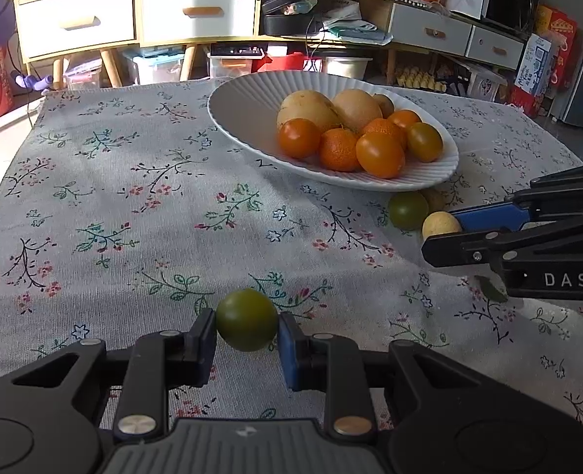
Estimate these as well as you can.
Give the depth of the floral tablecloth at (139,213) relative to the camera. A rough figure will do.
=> 7 inches.
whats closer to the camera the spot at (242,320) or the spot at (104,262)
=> The spot at (242,320).
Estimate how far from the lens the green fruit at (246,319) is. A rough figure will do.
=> 5 inches.
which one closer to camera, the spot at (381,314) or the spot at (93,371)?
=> The spot at (93,371).
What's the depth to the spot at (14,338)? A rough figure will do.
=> 4 inches.
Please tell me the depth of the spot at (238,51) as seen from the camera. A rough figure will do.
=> 35 inches.
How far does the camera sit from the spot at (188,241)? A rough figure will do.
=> 6 inches.
